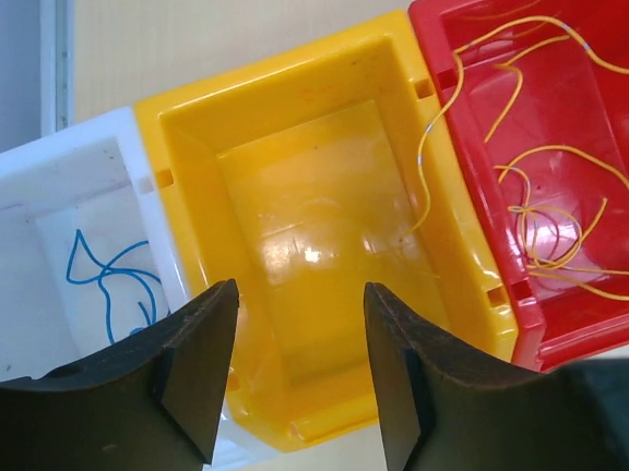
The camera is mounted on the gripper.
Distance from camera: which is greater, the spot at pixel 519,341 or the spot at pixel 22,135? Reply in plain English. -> I think the spot at pixel 22,135.
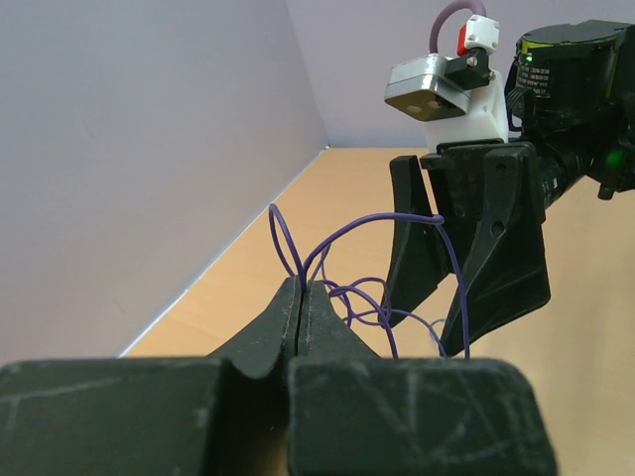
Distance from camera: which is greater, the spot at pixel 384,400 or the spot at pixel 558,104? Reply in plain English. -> I think the spot at pixel 558,104.
